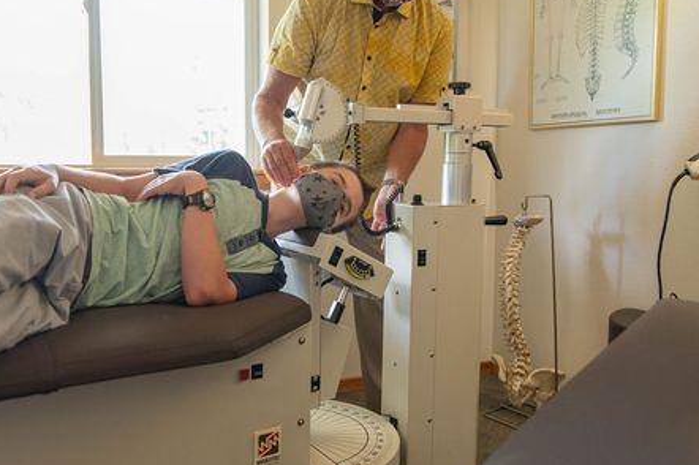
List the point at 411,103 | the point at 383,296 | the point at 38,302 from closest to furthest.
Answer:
the point at 38,302, the point at 383,296, the point at 411,103

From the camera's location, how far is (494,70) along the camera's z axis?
2691mm

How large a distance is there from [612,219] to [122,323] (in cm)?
167

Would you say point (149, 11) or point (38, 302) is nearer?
point (38, 302)

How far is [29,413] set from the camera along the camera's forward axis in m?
1.03

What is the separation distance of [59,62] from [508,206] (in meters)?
1.83

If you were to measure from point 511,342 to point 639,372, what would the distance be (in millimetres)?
1233

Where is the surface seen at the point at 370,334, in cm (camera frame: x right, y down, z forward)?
(6, 30, 185)

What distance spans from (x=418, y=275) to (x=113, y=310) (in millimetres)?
709

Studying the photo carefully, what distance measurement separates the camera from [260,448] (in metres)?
1.29

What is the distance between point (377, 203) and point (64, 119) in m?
1.24

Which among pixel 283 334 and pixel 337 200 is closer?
pixel 283 334

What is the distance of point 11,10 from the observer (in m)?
2.05

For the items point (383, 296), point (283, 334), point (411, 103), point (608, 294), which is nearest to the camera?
point (283, 334)

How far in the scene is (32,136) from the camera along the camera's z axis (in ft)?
6.94

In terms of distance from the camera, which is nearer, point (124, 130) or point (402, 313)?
point (402, 313)

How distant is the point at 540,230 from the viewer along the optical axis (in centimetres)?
248

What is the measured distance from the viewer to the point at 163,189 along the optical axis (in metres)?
1.37

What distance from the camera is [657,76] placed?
195cm

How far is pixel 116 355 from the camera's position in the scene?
1.01m

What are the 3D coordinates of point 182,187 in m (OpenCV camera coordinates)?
(-0.37, -0.10, 1.37)

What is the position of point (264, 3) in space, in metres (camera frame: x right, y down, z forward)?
(-0.32, -0.87, 2.32)

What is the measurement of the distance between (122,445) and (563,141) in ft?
6.08
